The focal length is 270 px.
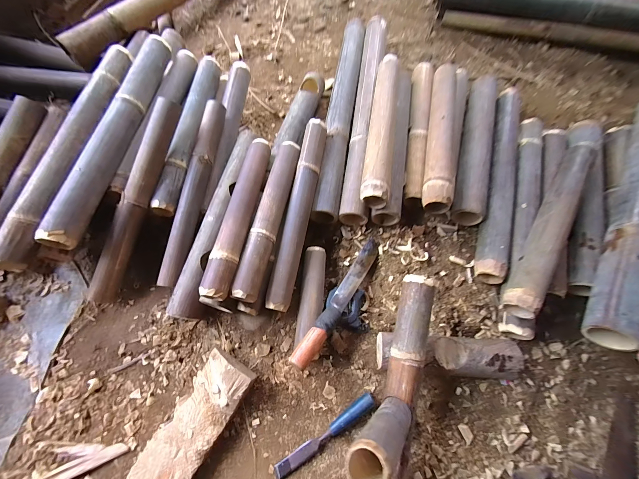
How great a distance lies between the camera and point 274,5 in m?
1.008

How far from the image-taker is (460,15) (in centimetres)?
90.9

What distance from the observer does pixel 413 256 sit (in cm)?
64.8

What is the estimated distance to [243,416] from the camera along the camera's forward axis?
1.778ft

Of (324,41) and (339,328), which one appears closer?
(339,328)

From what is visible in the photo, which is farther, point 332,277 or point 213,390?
point 332,277

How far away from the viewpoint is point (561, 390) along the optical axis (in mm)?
546

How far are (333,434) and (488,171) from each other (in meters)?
0.680

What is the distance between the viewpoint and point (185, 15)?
3.309ft

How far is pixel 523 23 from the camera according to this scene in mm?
882

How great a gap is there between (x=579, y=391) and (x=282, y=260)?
0.665 metres

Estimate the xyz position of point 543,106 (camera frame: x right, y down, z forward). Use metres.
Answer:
(0.679, -0.402, 0.811)

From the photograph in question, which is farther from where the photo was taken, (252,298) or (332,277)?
(332,277)

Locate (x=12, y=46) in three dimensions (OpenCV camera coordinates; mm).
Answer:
(-1080, -677, 942)

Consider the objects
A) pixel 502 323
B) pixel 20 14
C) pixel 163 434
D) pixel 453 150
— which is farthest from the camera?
pixel 20 14

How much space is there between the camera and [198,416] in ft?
1.670

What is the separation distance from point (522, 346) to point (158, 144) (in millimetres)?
919

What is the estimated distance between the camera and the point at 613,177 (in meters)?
0.638

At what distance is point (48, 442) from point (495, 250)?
3.276 ft

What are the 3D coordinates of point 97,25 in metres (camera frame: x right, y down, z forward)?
(-0.661, -0.637, 0.798)

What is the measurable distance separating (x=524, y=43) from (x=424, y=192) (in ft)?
2.524

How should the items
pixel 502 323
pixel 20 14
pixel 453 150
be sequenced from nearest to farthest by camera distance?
pixel 502 323
pixel 453 150
pixel 20 14

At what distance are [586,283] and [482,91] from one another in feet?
1.791
